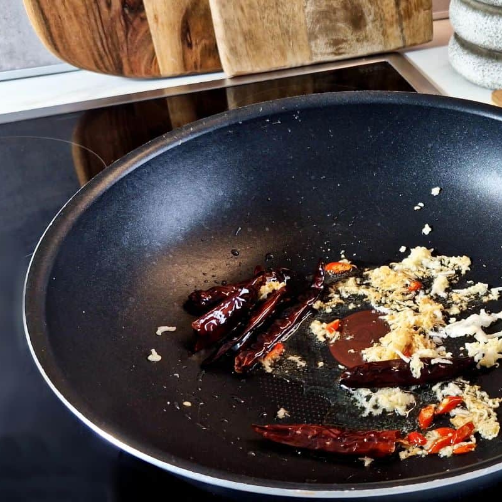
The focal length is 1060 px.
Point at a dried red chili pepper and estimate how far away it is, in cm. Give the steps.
Pixel: (332, 438)
Endpoints: (255, 431), (395, 445)
Span in pixels = √((395 − 255)² + (445 − 431)²) = 141 px
Physical span ≈ 6.4 cm
Distance from the camera = focal length × physical span / span in pixels = 1060 × 6.4 / 141 = 48.1 cm
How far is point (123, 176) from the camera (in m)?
0.559
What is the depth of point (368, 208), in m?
0.624
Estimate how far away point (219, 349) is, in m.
0.540
